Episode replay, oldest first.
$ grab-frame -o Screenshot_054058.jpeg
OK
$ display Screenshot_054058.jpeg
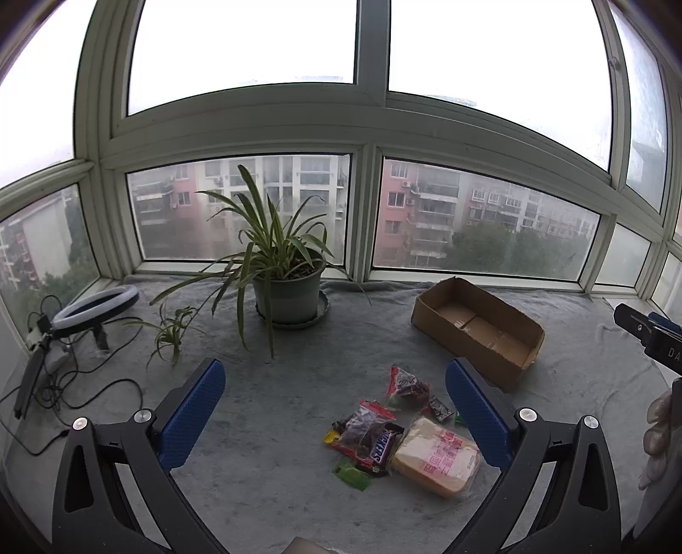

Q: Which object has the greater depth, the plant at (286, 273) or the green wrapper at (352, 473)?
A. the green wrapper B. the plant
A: B.
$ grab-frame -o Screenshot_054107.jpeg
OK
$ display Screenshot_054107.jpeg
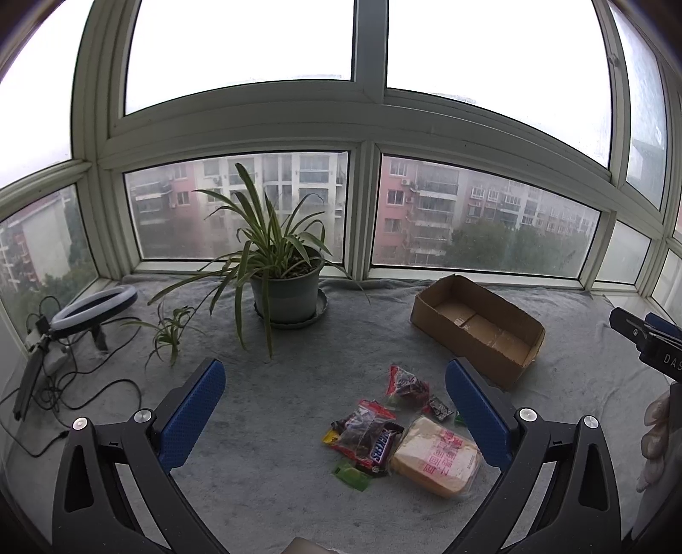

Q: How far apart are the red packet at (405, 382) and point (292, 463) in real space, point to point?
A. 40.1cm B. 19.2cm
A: B.
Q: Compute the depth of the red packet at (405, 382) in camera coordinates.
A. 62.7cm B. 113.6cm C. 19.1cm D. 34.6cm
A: D.
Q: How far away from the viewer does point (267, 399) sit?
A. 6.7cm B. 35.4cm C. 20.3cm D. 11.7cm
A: B.
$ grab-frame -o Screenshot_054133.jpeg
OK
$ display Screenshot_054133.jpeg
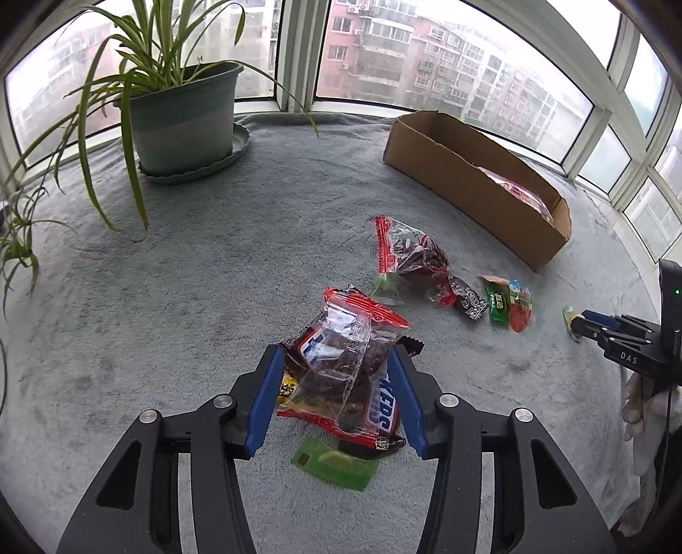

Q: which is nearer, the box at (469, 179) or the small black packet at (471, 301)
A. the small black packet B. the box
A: A.
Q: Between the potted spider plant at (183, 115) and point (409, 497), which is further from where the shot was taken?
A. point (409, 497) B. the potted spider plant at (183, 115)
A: B.
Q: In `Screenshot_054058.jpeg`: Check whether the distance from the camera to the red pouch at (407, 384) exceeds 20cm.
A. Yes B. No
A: A.
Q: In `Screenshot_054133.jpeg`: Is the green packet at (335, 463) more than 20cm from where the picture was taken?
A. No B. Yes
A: A.
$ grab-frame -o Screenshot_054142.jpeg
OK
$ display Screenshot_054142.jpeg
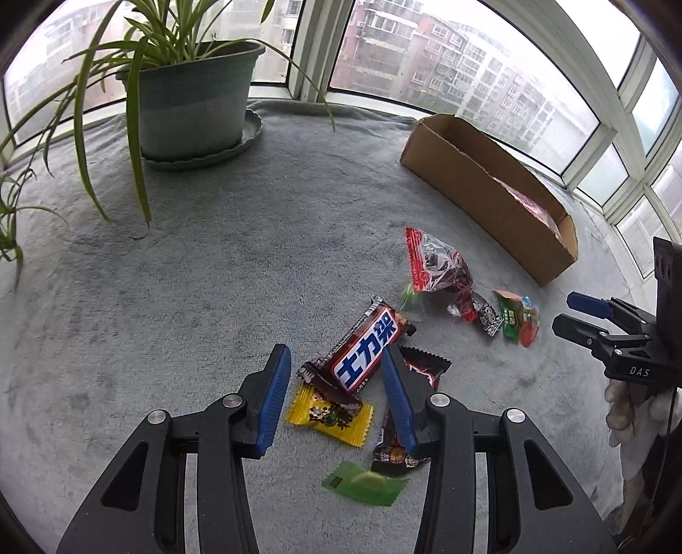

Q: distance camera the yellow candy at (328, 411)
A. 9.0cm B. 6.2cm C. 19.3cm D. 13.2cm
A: D.
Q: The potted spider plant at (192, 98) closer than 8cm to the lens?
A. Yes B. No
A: B.
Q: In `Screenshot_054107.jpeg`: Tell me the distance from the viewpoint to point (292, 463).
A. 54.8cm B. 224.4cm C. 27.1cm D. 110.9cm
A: C.
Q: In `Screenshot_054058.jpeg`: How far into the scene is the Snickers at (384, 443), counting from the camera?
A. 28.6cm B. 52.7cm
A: A.
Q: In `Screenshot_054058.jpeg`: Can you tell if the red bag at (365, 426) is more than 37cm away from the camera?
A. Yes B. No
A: B.
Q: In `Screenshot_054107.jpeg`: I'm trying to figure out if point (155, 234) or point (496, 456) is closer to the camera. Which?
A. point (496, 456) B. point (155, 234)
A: A.
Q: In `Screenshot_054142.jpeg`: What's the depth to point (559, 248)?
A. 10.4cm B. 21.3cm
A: B.
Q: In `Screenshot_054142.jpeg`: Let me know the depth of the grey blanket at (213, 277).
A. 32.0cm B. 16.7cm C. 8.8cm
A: B.
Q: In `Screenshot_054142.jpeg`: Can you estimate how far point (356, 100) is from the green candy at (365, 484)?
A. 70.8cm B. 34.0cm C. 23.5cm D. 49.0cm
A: D.
